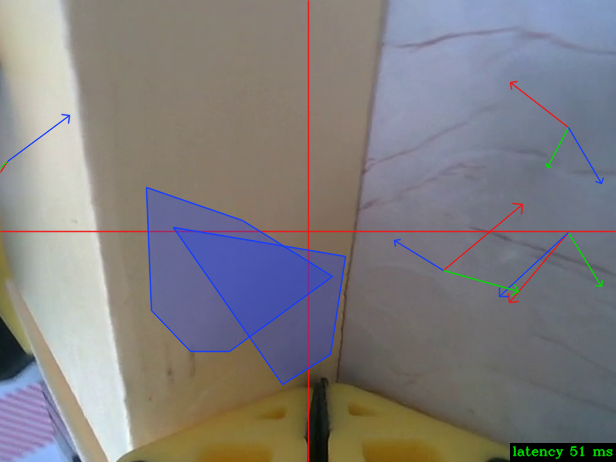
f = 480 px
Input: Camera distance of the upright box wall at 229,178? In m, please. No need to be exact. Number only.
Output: 0.06
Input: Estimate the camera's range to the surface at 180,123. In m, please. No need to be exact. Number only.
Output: 0.05
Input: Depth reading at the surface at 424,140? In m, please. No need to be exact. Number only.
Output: 0.06
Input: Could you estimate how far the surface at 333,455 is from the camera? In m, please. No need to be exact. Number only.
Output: 0.06
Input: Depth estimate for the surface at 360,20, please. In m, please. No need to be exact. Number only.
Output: 0.06
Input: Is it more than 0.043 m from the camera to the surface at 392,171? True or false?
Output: true
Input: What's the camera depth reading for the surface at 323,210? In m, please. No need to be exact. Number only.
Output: 0.07
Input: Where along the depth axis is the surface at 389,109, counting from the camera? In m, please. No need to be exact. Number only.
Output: 0.07
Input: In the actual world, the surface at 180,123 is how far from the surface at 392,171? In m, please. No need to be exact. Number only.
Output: 0.03
